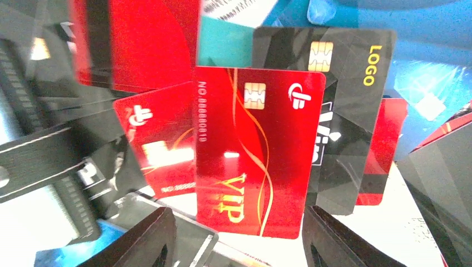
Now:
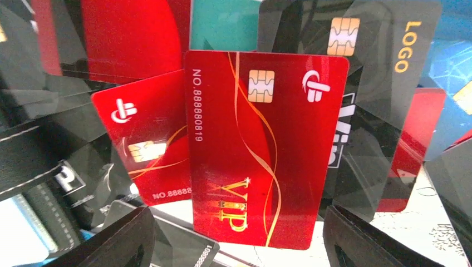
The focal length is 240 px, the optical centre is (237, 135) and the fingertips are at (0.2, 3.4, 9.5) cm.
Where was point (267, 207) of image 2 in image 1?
[261, 201]
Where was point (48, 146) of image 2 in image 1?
[76, 144]
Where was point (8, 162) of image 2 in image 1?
[46, 156]
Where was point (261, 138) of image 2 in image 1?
[255, 139]
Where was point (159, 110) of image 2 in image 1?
[170, 115]
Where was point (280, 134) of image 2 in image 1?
[271, 136]
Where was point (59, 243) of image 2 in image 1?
[80, 231]
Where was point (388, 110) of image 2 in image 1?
[360, 116]
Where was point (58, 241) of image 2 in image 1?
[79, 229]
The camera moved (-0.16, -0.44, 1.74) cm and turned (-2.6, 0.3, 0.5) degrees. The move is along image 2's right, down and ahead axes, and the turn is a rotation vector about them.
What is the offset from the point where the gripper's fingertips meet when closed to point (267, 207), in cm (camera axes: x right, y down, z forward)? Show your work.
Same point in image 1: (261, 201)
Lens distortion: small
Without the rotation = (261, 201) rotated by (2.6, -0.3, -0.5) degrees = (260, 189)
Shift in y = 189 - 207 = -18 px
Pixels from centre = 189 - 135 = 54 px
Depth = (focal length × move down - pixels from centre × move ahead) / shift = (240 × (-0.44) - 54 × 1.74) / (-18) = (-105.6 - 93.96) / (-18) = -199.56 / (-18) = 11.1 cm
Right of the camera = (x - centre x) × depth / focal length = (267 - 237) × 11.1 / 240 = 1.4 cm
Down from the camera = (y - centre y) × depth / focal length = (207 - 135) × 11.1 / 240 = 3.3 cm
Offset = (right, down, depth) - fingertips = (1.4, 3.3, 11.1) - (0.2, 3.4, 9.5) = (1.2, -0.1, 1.6) cm
Between the fingers? maybe
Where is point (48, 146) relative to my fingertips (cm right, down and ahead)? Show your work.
Same point in image 1: (76, 144)
Lens distortion: small
Without the rotation = (76, 144) rotated by (2.6, -0.3, -0.5) degrees = (74, 135)
Shift in x = 74 - 48 = 26 px
Pixels from centre = 74 - 237 = -163 px
Depth = (focal length × move right - pixels from centre × move ahead) / shift = (240 × (-0.16) - (-163) × 1.74) / 26 = (-38.4 - (-283.62)) / 26 = 245.22 / 26 = 9.4 cm
Right of the camera ≈ -7.6 cm
Down from the camera ≈ 0.4 cm
Offset = (right, down, depth) - fingertips = (-7.6, 0.4, 9.4) - (0.2, 3.4, 9.5) = (-7.8, -3.0, -0.1) cm
Between the fingers? no
